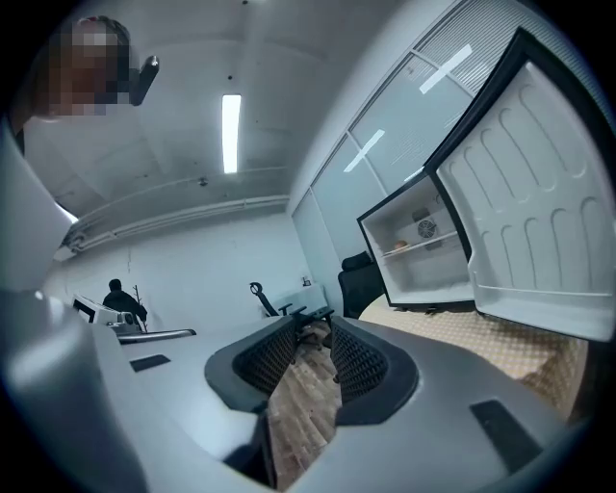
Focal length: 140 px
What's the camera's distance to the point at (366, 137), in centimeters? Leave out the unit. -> 126.1
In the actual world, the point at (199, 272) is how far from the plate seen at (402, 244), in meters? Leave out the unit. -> 3.223
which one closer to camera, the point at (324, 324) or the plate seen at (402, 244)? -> plate seen at (402, 244)
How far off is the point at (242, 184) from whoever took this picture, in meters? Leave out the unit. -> 2.956
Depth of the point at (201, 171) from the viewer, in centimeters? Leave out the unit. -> 251.9
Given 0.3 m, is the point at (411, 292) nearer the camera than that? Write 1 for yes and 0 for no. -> 0
